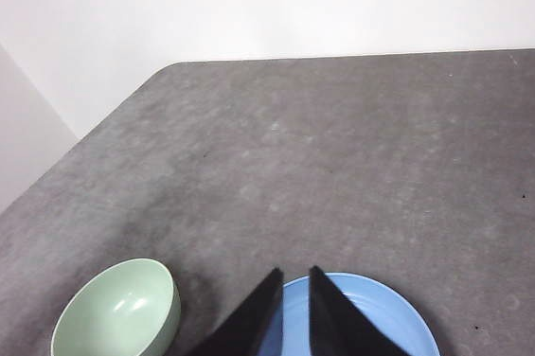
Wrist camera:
Where, right or left, would the blue plate located at column 393, row 315 be in a top-bottom flipped copy of the picture?
Answer:
Right
A crop window starts centred on the image; to bring it closer to the blue plate located at column 393, row 315, should it slide right or left?
Answer:
Right
